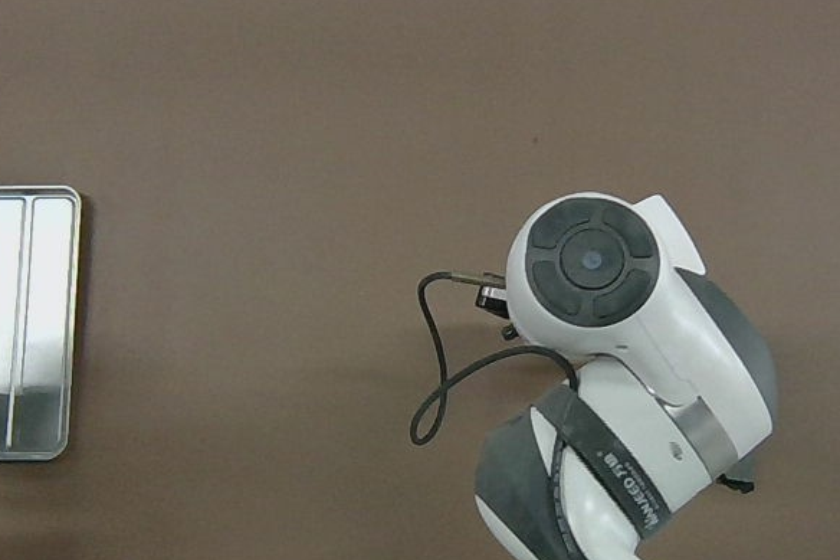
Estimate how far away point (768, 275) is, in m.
0.89
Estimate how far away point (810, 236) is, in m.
0.89
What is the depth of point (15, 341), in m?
0.86
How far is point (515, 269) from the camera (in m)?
0.53
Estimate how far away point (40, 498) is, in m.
0.85
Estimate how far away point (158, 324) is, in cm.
87.9
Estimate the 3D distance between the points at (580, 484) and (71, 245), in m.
0.59
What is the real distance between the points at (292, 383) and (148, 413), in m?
0.13
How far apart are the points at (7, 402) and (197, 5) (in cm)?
39.9
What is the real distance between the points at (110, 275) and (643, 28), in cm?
53.7
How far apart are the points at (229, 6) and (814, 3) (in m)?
0.55
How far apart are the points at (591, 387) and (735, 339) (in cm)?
8.3
